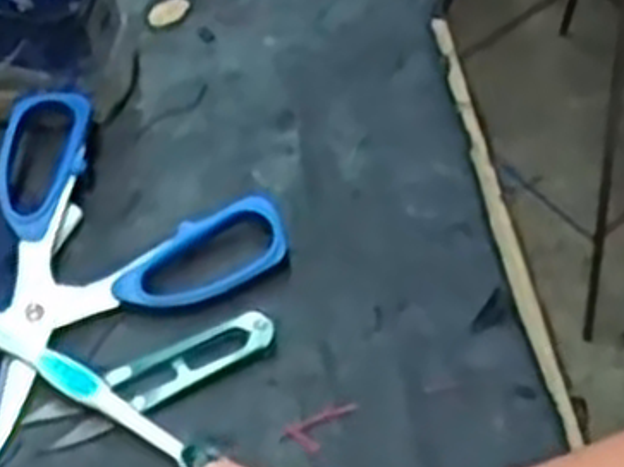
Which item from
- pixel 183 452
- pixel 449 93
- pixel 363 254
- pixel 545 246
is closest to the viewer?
pixel 183 452

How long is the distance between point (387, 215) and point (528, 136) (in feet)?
3.646

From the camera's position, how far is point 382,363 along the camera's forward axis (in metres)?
0.508

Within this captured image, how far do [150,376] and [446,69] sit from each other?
0.703 feet

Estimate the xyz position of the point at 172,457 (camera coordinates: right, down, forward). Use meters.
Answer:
(-0.053, 0.085, 0.482)

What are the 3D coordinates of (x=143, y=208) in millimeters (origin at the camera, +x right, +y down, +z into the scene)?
(-77, -12, 561)

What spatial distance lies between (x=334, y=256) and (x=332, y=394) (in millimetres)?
67

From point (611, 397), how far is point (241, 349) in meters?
1.002

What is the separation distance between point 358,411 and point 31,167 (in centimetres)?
20.4

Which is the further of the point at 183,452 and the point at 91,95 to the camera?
the point at 91,95

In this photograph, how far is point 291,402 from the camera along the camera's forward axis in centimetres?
50.0

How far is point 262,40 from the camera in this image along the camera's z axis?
24.54 inches

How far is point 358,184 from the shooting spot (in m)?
0.559

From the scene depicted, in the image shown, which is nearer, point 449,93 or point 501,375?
point 501,375

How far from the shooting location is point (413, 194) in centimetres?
55.5

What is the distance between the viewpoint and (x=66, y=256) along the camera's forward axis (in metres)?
0.549

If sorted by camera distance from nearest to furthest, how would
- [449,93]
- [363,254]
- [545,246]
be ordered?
[363,254]
[449,93]
[545,246]

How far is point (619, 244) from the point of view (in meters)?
1.495

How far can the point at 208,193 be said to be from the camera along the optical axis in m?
0.560

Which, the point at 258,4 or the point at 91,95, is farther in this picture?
the point at 258,4

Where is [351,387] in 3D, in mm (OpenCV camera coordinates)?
(16, 61, 500)

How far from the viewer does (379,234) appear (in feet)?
1.780

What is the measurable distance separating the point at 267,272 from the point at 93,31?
141 mm
